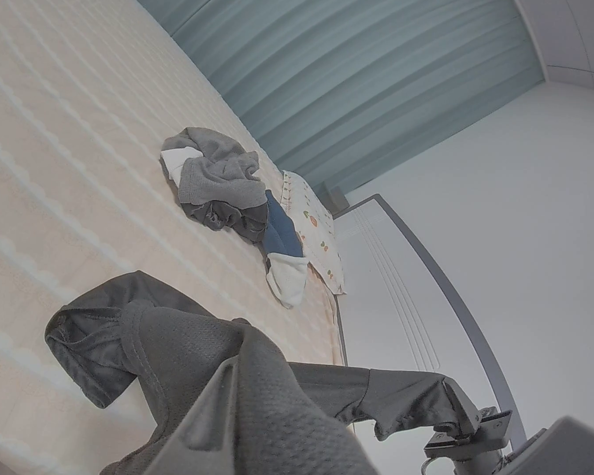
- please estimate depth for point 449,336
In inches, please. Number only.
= 24.0
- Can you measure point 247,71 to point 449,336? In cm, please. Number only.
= 173.7
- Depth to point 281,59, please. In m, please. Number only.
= 1.282
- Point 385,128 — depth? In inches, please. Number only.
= 61.7
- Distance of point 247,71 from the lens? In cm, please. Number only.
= 130.3
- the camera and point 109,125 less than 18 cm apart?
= No
